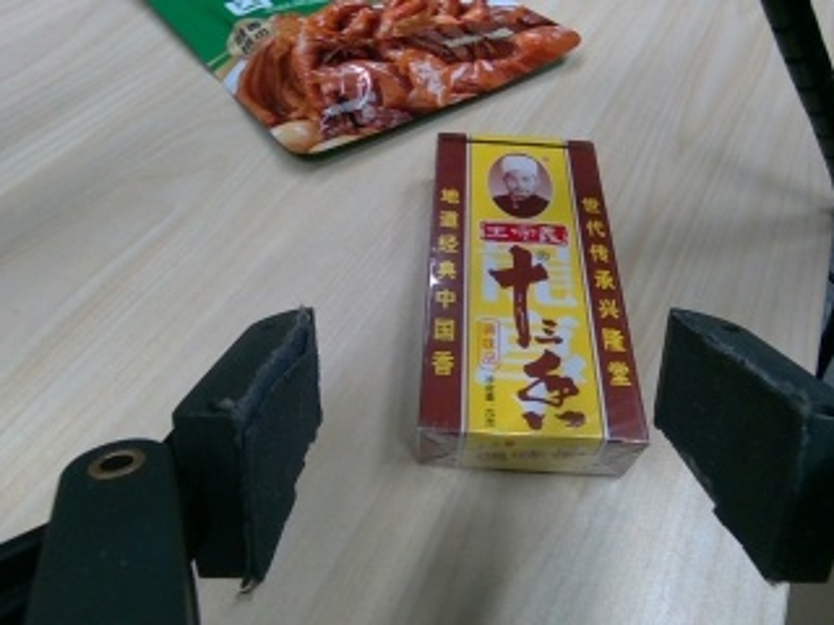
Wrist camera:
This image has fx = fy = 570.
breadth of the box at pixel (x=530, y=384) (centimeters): 5.7
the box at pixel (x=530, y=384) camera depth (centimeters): 14.9
